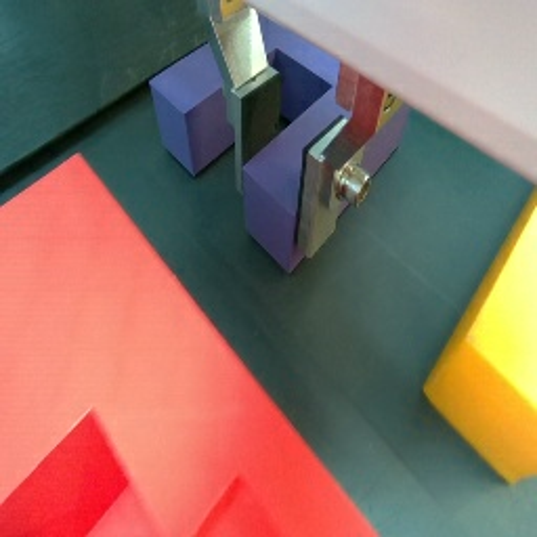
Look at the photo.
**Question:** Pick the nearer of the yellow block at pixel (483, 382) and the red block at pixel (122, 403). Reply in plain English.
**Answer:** Closer: the red block

